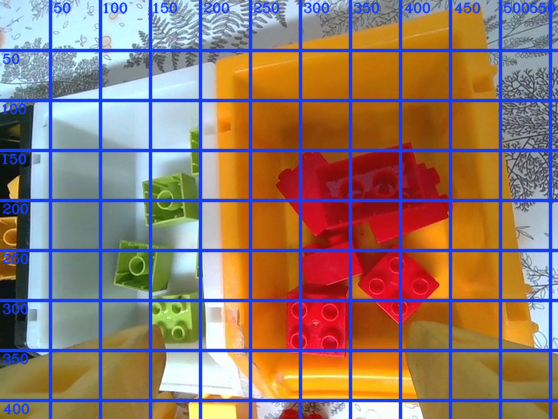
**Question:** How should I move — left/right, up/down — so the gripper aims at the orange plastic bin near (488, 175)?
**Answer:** Shift 8.0cm right and 2.8cm up.

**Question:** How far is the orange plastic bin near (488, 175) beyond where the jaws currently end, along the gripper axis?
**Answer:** Approx. 5.4cm.

